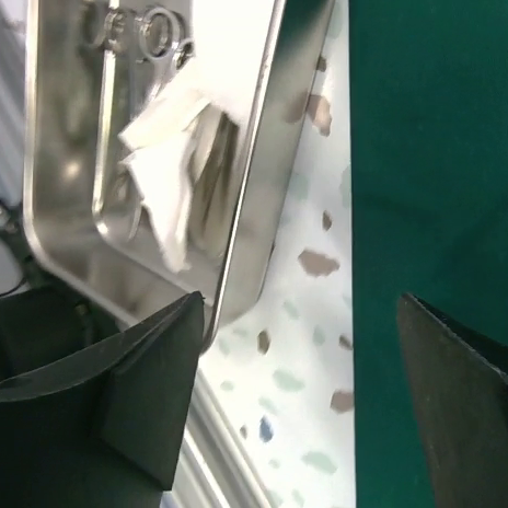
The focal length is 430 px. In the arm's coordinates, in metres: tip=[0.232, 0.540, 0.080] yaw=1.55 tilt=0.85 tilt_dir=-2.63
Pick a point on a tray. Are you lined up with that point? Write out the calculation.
Tray: at (262, 147)
Spot straight below the gripper: (364, 271)
Error right in the image ≈ -0.031 m
Error up in the image ≈ 0.054 m
Image right, in the arm's axes = (cos(yaw), sin(yaw)) = (cos(1.55), sin(1.55)) = (0.021, 1.000)
Image up, in the arm's axes = (-sin(yaw), cos(yaw)) = (-1.000, 0.021)
Move = error right × image right + error up × image up = -0.031 × (0.021, 1.000) + 0.054 × (-1.000, 0.021) = (-0.055, -0.030) m
Goal = tip + move = (0.232, 0.540) + (-0.055, -0.030) = (0.177, 0.510) m
Length of the move = √((-0.055)² + (-0.030)²) = 0.063 m
Lined up (within 0.02 m)? 0.063 ≥ 0.02, so no
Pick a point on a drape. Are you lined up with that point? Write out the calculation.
Drape: at (493, 147)
Spot straight below the gripper: (364, 271)
Error right in the image ≈ 0.052 m
Error up in the image ≈ 0.055 m
Image right, in the arm's axes = (cos(yaw), sin(yaw)) = (cos(1.55), sin(1.55)) = (0.021, 1.000)
Image up, in the arm's axes = (-sin(yaw), cos(yaw)) = (-1.000, 0.021)
Move = error right × image right + error up × image up = 0.052 × (0.021, 1.000) + 0.055 × (-1.000, 0.021) = (-0.054, 0.053) m
Goal = tip + move = (0.232, 0.540) + (-0.054, 0.053) = (0.178, 0.593) m
Length of the move = √((-0.054)² + 0.053²) = 0.076 m
Lined up (within 0.02 m)? 0.076 ≥ 0.02, so no
